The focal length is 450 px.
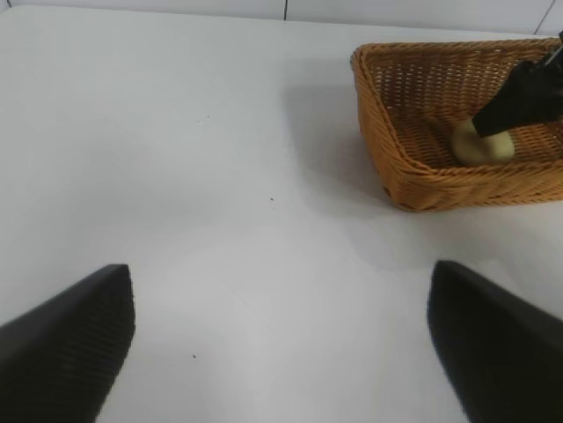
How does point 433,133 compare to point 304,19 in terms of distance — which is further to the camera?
point 304,19

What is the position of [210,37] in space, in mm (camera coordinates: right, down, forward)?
(-105, -222, 624)

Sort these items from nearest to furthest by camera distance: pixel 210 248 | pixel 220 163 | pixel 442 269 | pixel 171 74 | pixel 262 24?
1. pixel 442 269
2. pixel 210 248
3. pixel 220 163
4. pixel 171 74
5. pixel 262 24

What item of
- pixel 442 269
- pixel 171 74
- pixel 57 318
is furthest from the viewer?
pixel 171 74

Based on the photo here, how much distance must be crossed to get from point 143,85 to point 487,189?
397 millimetres

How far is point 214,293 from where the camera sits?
1.233 ft

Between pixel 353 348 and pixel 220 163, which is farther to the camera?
pixel 220 163

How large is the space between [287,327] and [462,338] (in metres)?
0.268

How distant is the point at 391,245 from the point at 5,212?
35.0cm

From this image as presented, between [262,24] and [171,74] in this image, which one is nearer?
[171,74]

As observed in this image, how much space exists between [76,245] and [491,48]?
1.509 ft

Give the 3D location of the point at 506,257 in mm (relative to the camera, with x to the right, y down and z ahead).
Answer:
(201, 53, 419)

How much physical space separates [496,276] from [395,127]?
0.200 metres

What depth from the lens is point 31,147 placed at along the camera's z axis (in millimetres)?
465

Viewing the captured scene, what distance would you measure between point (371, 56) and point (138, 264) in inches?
12.06

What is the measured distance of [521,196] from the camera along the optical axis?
0.436 m

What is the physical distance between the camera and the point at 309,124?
1.711 feet

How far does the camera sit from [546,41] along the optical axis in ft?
1.631

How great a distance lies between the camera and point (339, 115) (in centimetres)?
53.6

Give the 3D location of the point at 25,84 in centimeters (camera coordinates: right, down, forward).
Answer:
(-30.1, -13.3, 52.9)

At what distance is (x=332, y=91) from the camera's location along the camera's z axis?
56.6 cm

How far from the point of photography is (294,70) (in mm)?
590

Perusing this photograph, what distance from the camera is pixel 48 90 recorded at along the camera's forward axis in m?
0.525
